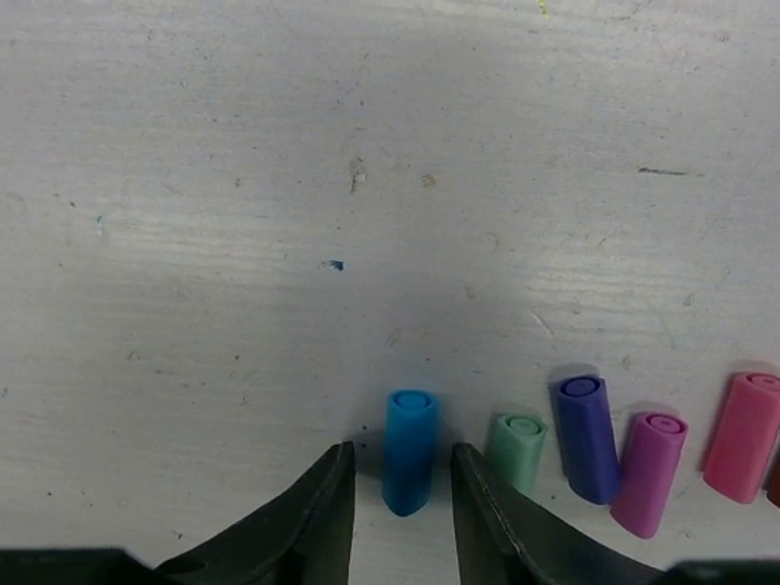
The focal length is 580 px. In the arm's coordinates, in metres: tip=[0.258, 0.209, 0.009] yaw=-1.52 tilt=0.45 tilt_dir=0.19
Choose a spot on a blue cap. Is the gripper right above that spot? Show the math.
Blue cap: at (581, 405)
Spot straight below the gripper: (402, 433)
Offset right in the image ≈ 0.042 m
Offset up in the image ≈ 0.014 m
Image right, in the arm's axes = (cos(yaw), sin(yaw)) = (cos(-1.52), sin(-1.52)) = (0.051, -0.999)
Image up, in the arm's axes = (-sin(yaw), cos(yaw)) = (0.999, 0.051)
Move = offset right × image right + offset up × image up = 0.042 × (0.051, -0.999) + 0.014 × (0.999, 0.051) = (0.016, -0.041) m
Goal = tip + move = (0.258, 0.209) + (0.016, -0.041) = (0.274, 0.168) m
Distance to move = √(0.016² + (-0.041)²) = 0.044 m
Lined up (within 0.02 m)? 0.044 ≥ 0.02, so no
